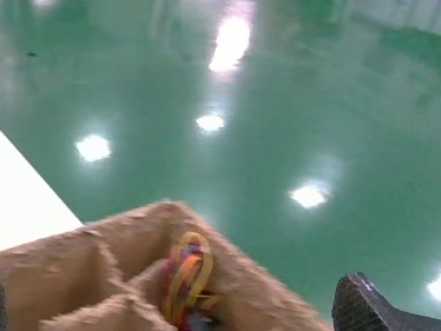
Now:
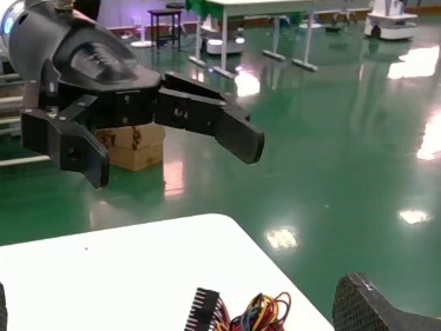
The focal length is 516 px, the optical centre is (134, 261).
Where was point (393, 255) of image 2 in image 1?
[183, 161]
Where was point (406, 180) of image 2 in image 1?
[199, 90]
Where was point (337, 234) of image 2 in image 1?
[134, 144]
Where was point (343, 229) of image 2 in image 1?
[140, 138]
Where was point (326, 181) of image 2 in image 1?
[124, 91]
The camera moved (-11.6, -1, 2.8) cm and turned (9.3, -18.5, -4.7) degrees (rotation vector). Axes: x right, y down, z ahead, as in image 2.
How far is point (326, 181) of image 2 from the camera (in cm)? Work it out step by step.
Match in image 1: (124, 91)
Lens distortion: small
Without the rotation = (124, 91) rotated by (-9.3, 18.5, 4.7) degrees = (304, 181)
Shift in x = 304 - 326 = -22 px
Pixels from centre = 304 - 134 = 170 px
Depth = (focal length × move right - pixels from centre × move ahead) / shift = (516 × (-11.6) - 170 × 2.8) / (-22) = (-5985.6 - 476) / (-22) = -6461.6 / (-22) = 293.7 cm
